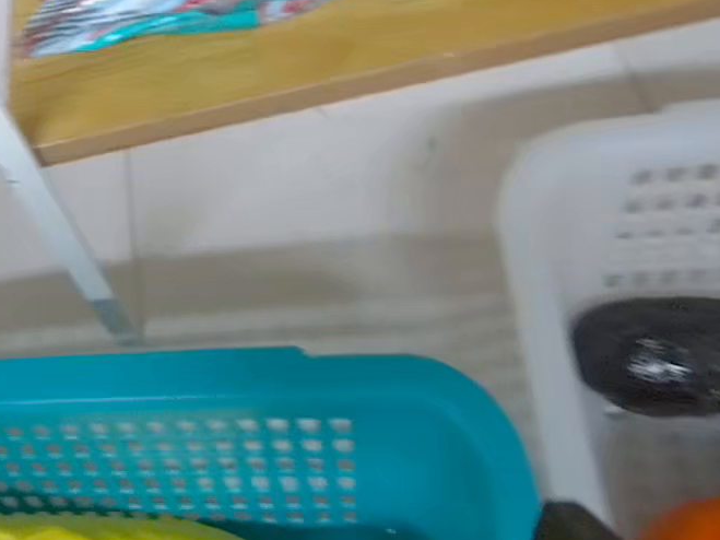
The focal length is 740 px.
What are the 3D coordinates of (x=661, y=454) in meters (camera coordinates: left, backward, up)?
(-0.110, -0.344, -0.062)

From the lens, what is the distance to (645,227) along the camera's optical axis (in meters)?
0.314

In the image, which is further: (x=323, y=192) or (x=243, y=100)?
(x=323, y=192)

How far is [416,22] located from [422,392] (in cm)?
10.6

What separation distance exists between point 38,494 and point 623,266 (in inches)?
9.73

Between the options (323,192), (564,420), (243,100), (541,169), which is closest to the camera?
(243,100)

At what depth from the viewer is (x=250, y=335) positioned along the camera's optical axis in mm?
363

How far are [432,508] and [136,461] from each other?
0.104 m

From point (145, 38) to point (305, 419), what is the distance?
0.129 m

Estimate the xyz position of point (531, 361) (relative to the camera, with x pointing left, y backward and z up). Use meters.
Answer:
(-0.048, -0.251, -0.023)

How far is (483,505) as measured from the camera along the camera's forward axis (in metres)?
0.242

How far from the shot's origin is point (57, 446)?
264 millimetres

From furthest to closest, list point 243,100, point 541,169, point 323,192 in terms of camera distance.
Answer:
point 323,192
point 541,169
point 243,100

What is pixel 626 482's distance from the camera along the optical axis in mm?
340

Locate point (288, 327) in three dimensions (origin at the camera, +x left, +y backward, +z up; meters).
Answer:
(0.036, -0.365, -0.024)

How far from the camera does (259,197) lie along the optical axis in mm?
392

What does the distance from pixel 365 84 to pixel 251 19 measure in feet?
0.129

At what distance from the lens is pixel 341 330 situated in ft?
1.196

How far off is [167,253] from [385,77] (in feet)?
0.630

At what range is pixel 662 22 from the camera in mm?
236

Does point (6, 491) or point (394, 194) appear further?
point (394, 194)

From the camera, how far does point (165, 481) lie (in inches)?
11.33
